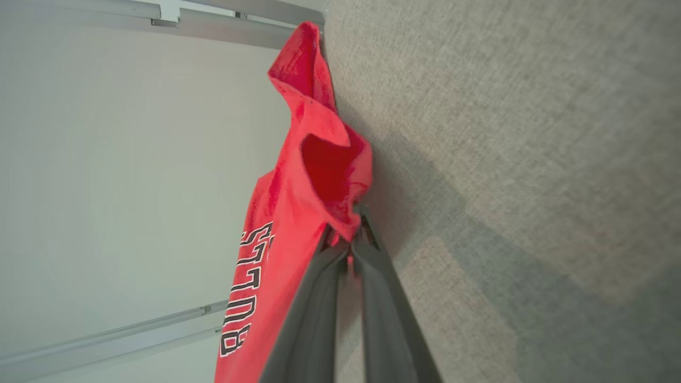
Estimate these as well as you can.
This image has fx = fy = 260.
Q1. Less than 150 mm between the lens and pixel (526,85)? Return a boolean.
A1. True

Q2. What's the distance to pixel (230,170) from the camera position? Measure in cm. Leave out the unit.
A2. 60.6

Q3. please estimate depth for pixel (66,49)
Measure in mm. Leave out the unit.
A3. 353

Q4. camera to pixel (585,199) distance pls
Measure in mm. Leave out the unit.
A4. 76

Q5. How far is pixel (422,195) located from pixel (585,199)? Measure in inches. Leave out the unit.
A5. 2.5

